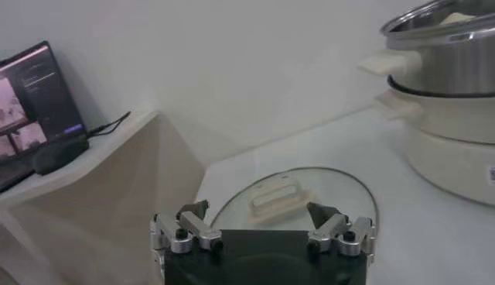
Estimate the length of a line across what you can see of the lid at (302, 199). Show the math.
Real span ≈ 25.4 cm
Edges: (232, 199), (373, 199)
Span in pixels = 373 - 232 = 141 px
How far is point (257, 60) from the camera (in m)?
0.61
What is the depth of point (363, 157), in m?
0.48
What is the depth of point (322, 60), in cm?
60.9
